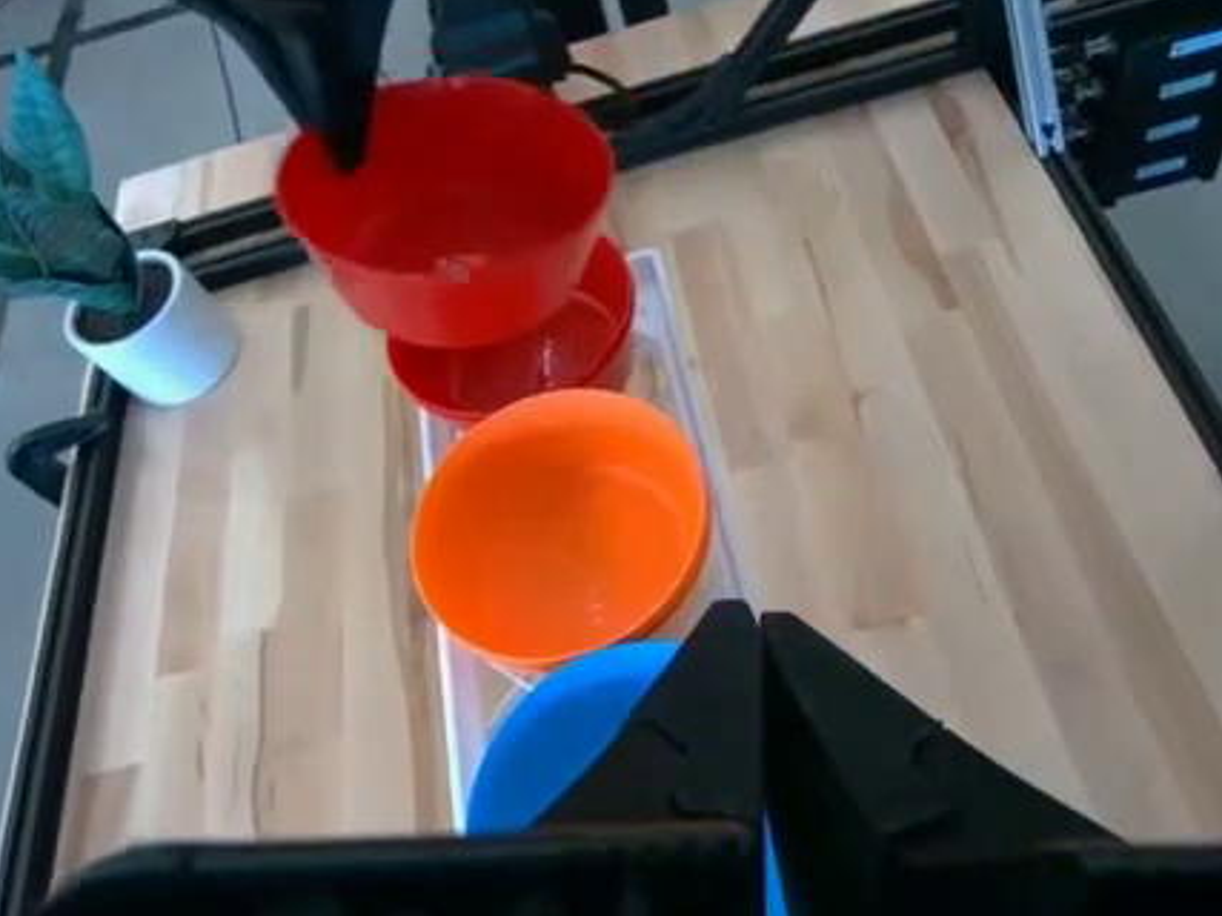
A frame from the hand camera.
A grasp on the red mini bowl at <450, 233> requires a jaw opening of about 0.116 m.
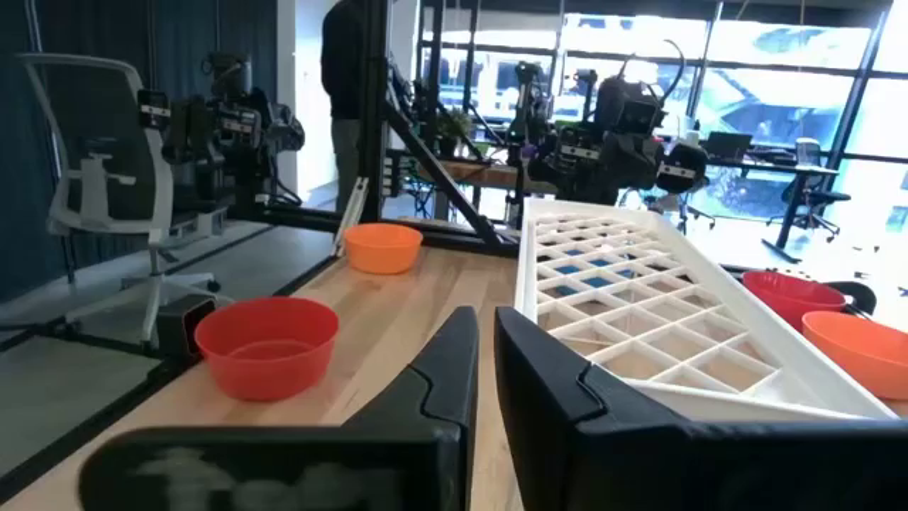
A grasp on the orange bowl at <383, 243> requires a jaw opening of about 0.104 m.
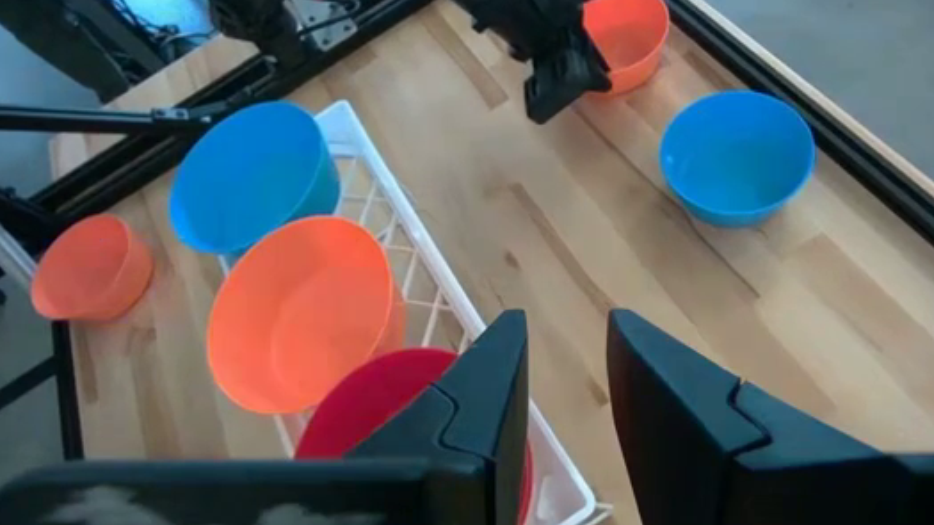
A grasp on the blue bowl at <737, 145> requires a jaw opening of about 0.113 m.
